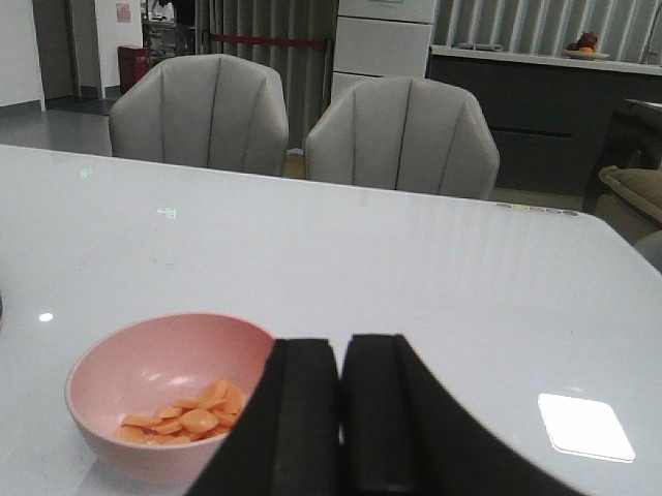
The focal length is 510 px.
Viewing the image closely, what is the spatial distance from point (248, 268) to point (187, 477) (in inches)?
12.39

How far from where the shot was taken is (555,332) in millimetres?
517

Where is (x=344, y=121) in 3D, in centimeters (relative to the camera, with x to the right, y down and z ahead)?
(4.2, -28.6, 127.0)

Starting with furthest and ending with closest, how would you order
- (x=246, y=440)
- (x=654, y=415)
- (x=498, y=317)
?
(x=498, y=317)
(x=654, y=415)
(x=246, y=440)

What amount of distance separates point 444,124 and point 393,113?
5.21 inches

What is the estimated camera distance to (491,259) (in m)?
0.663

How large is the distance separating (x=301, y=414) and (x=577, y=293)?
1.930ft

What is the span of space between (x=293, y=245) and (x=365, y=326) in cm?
19.7

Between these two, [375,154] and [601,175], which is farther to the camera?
[601,175]

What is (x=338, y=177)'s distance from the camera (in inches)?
50.33

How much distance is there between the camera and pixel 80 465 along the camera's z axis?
321 millimetres

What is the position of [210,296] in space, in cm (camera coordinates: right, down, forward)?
(-12.1, 6.2, 52.5)

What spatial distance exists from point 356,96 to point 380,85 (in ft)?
0.227

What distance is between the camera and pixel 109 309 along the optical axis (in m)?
0.485

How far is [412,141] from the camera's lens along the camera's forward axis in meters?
1.295

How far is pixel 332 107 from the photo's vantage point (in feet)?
4.171

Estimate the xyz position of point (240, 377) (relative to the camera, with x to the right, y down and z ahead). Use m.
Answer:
(-0.066, 0.106, 0.382)

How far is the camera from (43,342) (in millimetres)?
430

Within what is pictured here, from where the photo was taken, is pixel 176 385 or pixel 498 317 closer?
pixel 176 385

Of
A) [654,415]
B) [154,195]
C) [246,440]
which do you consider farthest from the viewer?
[154,195]

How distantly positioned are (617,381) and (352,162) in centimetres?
92.3

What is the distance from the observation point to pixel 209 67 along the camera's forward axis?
138.0 cm

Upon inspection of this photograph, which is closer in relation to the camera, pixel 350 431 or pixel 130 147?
pixel 350 431
